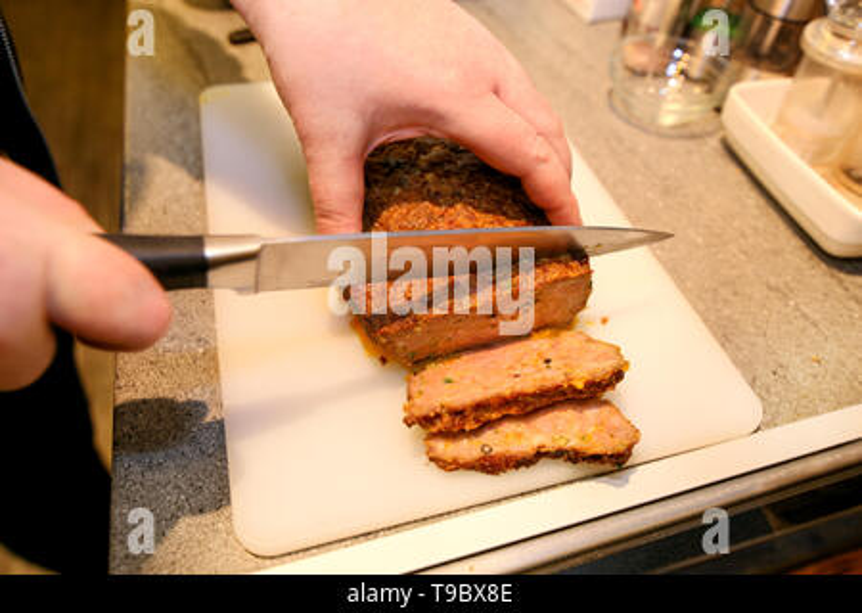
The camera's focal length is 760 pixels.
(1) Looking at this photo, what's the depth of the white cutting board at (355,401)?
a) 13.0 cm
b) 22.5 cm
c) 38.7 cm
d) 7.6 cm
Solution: c
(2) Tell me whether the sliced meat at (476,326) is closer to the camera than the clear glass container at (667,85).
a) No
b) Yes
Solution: b
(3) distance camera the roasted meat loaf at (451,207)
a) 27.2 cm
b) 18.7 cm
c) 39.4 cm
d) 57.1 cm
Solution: c
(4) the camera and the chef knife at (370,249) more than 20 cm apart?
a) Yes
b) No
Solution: a
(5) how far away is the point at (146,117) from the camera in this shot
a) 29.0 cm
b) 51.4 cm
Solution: b
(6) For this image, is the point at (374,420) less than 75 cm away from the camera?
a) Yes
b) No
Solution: a
